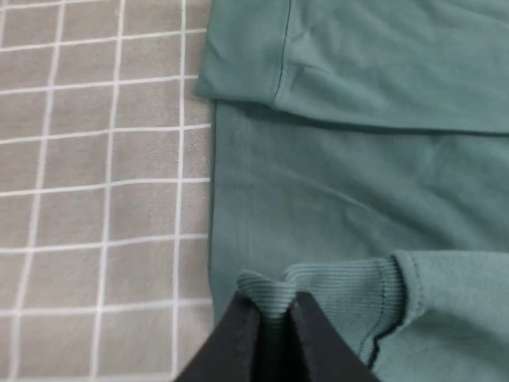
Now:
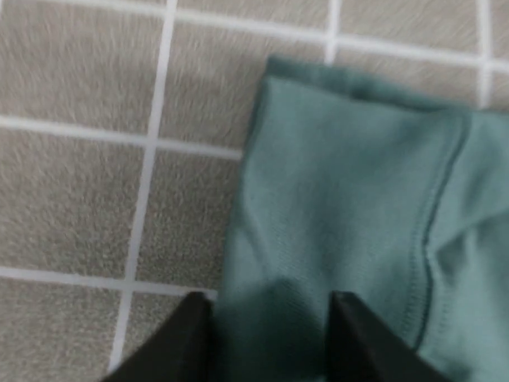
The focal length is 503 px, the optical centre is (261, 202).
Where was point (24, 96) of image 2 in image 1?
[135, 26]
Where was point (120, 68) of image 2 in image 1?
[168, 10]
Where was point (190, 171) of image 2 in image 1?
[199, 37]
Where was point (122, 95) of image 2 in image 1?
[170, 18]
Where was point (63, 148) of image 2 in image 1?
[152, 39]
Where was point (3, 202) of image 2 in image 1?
[133, 59]
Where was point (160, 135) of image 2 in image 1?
[186, 28]
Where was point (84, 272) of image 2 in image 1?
[165, 75]
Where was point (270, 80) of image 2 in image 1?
out of view
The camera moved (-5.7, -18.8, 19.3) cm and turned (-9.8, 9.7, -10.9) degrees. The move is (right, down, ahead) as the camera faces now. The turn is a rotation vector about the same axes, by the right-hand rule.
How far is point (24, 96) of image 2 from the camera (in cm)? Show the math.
In image 1: (135, 26)
Lens distortion: small
Without the rotation = (135, 26) rotated by (9.8, -9.7, 10.9) degrees = (75, -125)
Parallax in y = -125 - 96 = -221 px
Pixels from centre = -125 - 202 = -327 px
Depth = (focal length * move down - pixels from centre * move ahead) / parallax = (503 * (-18.8) - (-327) * 19.3) / (-221) = (-9456.4 - (-6311.1)) / (-221) = -3145.3 / (-221) = 14.2 cm
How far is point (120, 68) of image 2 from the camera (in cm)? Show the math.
In image 1: (168, 10)
Lens distortion: small
Without the rotation = (168, 10) rotated by (9.8, -9.7, 10.9) degrees = (117, -133)
Parallax in y = -133 - 68 = -201 px
Pixels from centre = -133 - 202 = -335 px
Depth = (focal length * move down - pixels from centre * move ahead) / parallax = (503 * (-18.8) - (-335) * 19.3) / (-201) = (-9456.4 - (-6465.5)) / (-201) = -2990.9 / (-201) = 14.9 cm
